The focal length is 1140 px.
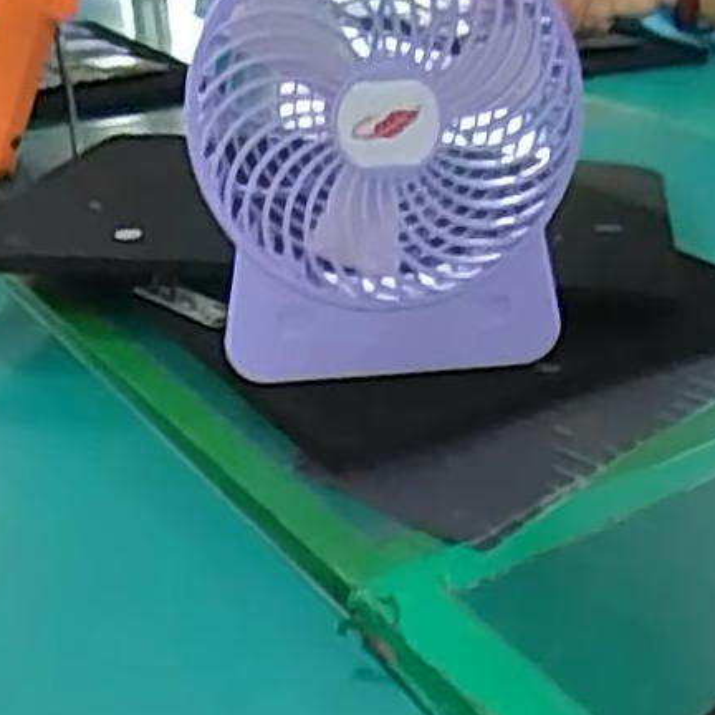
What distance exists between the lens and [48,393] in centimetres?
52.3

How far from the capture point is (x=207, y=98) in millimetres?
431

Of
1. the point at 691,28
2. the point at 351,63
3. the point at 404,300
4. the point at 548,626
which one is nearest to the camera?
the point at 548,626

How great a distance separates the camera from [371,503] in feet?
1.314

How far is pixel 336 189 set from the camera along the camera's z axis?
1.448ft

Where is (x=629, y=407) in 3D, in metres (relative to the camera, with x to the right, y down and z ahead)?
(0.109, 0.020, 0.454)

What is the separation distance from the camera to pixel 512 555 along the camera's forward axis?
1.192 feet

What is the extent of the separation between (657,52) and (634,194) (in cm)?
43.4

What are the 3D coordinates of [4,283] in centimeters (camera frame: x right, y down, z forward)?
(-17.9, -3.7, 60.0)

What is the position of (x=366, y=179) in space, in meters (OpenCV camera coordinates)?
(0.004, -0.065, 0.430)

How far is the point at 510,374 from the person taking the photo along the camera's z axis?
460mm

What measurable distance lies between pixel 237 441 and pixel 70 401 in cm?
10.3

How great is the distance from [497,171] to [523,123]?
0.79 inches

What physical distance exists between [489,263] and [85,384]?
0.195 m

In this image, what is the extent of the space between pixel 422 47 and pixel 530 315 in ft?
0.357

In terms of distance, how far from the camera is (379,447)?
428 mm

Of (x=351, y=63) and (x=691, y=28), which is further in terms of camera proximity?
(x=691, y=28)

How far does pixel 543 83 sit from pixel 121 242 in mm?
220

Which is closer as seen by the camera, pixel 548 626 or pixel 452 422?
pixel 548 626

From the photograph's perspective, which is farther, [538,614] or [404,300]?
[404,300]

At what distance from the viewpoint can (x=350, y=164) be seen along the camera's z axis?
0.432m

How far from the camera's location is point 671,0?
37.80 inches

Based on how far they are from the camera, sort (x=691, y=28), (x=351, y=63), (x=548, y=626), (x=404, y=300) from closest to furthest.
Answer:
(x=548, y=626)
(x=351, y=63)
(x=404, y=300)
(x=691, y=28)
